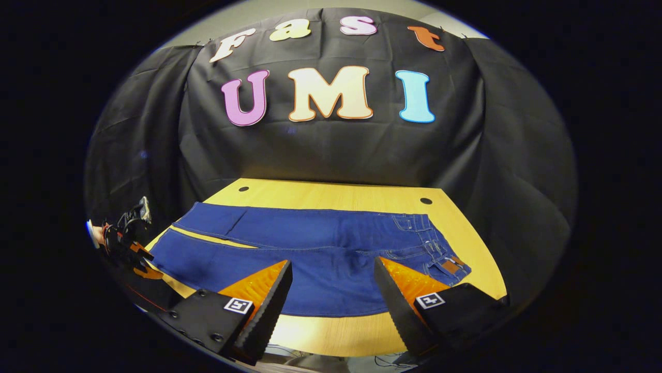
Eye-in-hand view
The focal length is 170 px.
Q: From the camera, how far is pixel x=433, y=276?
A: around 10.5 inches
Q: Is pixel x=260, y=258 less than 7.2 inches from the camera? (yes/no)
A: no
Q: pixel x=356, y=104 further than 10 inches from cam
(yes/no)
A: yes
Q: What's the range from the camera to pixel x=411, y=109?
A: around 20.1 inches
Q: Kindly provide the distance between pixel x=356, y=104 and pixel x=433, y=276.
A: around 25.6 inches
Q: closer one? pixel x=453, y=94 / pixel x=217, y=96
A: pixel x=453, y=94
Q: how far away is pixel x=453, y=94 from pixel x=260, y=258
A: around 37.8 inches
